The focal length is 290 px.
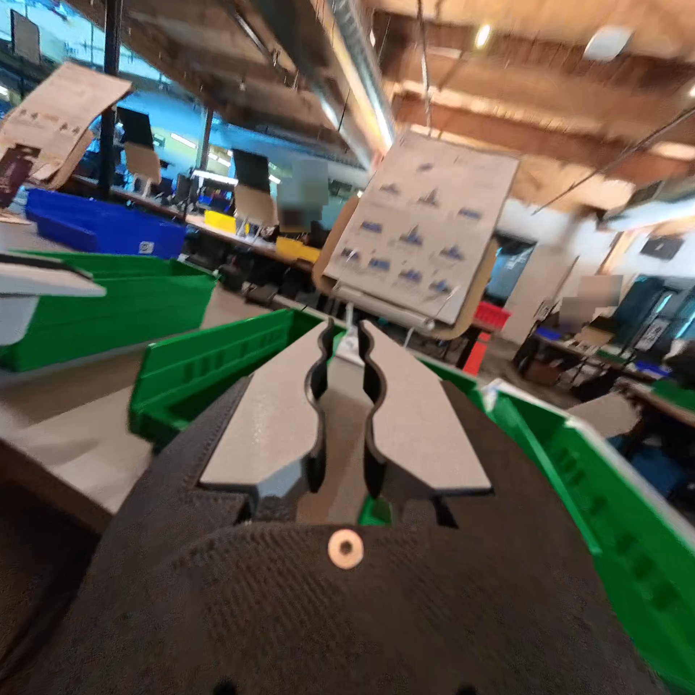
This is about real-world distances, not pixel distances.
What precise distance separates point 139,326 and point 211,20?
21.321 feet

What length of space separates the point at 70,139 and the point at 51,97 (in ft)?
0.720

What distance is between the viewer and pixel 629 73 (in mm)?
3083

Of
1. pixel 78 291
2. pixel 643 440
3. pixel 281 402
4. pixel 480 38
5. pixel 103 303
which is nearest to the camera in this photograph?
pixel 281 402

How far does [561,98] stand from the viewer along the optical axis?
343.2 cm

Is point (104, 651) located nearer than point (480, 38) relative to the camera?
Yes

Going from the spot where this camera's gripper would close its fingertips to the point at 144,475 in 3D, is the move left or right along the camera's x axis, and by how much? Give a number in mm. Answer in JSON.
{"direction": "left", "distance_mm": 46}

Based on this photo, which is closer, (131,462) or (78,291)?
(78,291)

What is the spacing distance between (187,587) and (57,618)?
0.390 meters

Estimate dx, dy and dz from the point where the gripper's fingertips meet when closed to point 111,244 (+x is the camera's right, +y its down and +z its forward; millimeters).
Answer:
(-592, -243, 578)

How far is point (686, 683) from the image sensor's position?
0.542 ft

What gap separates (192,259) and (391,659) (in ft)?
3.191

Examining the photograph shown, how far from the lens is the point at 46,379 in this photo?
308 millimetres

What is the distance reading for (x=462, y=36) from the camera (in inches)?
130.89

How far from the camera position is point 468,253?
0.578m

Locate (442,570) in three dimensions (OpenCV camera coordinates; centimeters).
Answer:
(1.6, 3.6, 4.7)

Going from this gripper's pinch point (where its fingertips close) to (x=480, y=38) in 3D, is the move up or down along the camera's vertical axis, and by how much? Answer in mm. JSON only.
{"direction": "up", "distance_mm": 3175}

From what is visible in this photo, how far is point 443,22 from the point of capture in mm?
3251

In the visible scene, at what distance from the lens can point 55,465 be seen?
0.229 m

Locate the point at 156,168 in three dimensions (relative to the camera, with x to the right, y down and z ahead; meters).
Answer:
(-1.522, -1.427, 2.324)

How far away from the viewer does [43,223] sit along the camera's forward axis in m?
0.705

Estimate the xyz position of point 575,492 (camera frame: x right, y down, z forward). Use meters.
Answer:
(0.268, 0.171, 0.343)

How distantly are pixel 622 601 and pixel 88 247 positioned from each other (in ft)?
3.512

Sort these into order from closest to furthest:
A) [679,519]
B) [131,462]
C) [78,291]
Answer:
[78,291] < [131,462] < [679,519]

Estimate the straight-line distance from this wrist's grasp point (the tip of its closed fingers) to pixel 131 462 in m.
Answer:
0.241

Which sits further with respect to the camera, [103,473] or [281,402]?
[103,473]

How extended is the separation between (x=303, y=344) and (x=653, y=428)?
2.877 m
